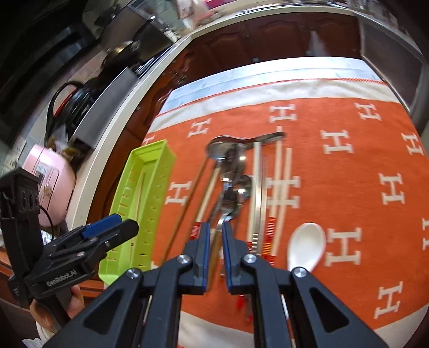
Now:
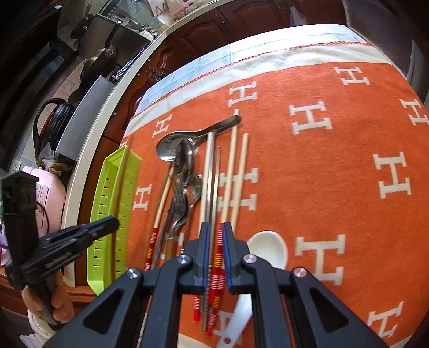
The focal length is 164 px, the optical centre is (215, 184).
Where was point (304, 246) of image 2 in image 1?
[334, 235]
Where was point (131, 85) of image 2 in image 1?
[156, 83]
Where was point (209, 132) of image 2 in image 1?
[256, 142]
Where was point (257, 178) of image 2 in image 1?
[299, 184]
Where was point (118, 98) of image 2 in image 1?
[143, 93]
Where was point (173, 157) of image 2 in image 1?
[222, 158]
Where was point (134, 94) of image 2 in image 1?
[157, 92]
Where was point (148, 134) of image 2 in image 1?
[182, 133]
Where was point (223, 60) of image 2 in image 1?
[259, 77]
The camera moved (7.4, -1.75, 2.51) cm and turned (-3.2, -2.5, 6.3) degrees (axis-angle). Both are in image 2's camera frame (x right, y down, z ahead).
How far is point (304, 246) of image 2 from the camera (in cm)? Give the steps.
Match in image 1: (334, 235)
Lens distortion: too large to triangulate
Depth by eye ≈ 11.9 cm
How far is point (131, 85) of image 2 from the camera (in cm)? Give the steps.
Match in image 1: (156, 83)
Lens distortion: too large to triangulate
Depth by eye ≈ 50.6 cm
